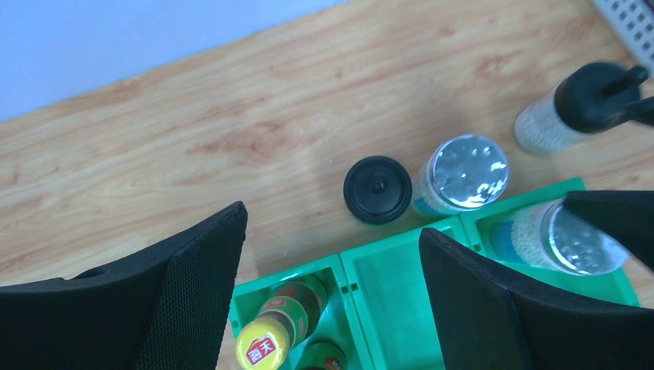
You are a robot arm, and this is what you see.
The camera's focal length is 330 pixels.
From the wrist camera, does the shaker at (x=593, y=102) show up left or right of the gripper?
Going by the photo, right.

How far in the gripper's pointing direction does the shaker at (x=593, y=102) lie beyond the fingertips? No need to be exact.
The shaker at (x=593, y=102): 0.17 metres.

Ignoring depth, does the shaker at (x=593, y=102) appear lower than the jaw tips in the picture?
No.

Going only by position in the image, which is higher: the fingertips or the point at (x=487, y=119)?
In the image, the point at (x=487, y=119) appears higher than the fingertips.

